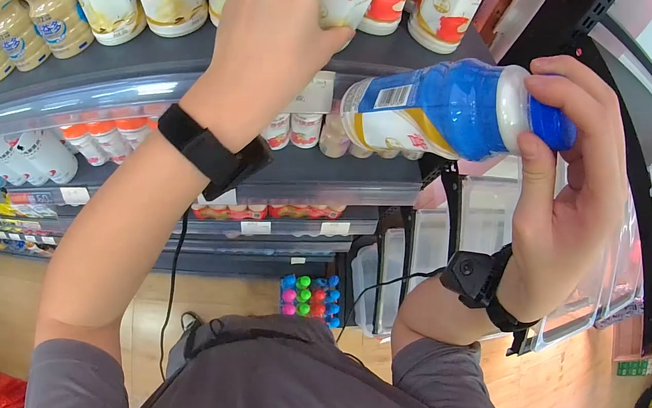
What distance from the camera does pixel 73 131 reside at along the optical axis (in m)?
0.393

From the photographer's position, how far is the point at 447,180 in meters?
0.594

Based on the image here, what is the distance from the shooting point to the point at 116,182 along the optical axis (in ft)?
0.609

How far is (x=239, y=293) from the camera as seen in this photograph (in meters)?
1.546

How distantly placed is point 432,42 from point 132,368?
196.4 cm

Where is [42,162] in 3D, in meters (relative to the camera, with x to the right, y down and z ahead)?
(-0.515, -0.079, 0.406)

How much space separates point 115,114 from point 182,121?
0.307 metres

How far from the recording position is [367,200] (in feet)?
2.367

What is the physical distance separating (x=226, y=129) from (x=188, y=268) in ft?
4.388

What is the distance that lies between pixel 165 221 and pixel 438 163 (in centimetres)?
53.9

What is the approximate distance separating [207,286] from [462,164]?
141.8cm

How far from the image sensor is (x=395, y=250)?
0.949 m

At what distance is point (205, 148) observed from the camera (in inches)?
7.15

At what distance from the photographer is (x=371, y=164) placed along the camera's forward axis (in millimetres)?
602

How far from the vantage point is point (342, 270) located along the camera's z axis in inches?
53.90

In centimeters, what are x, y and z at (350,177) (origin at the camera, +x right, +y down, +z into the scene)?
(4.9, -5.3, 63.0)

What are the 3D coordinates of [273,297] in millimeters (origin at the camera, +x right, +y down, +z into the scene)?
(-253, 463, 1514)
